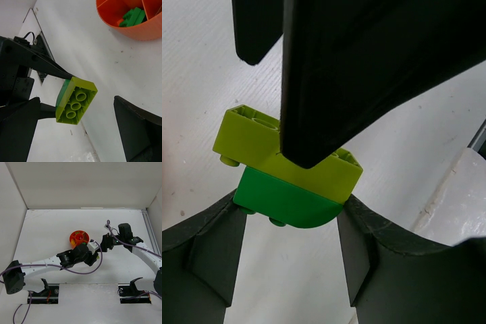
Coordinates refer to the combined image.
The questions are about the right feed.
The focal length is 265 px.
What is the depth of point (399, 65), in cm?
5.3
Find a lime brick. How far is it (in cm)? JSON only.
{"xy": [252, 138], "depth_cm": 11.0}
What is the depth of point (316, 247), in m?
0.279
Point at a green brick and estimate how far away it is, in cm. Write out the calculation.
Pixel: (285, 201)
Edges: (239, 185), (327, 221)
Size in pixels = sqrt((327 - 239)**2 + (221 - 185)**2) = 95 px
Physical size ~ 4.4 cm
Depth = focal length * physical size / size in pixels = 265 * 4.4 / 95 = 12.3 cm
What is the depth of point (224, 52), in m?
0.288
